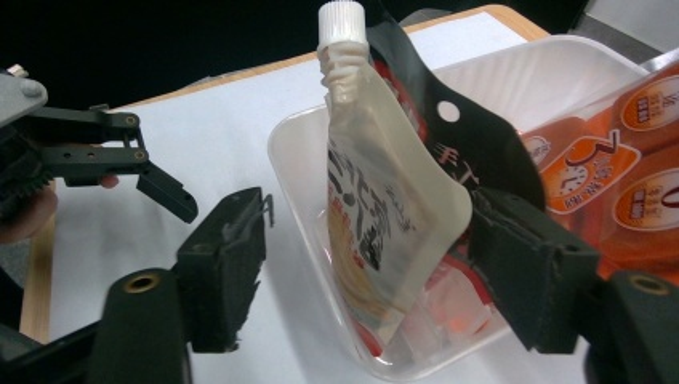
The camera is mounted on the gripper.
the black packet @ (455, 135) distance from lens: 12.0 cm
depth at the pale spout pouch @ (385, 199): 10.9 cm
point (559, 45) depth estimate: 24.3 cm
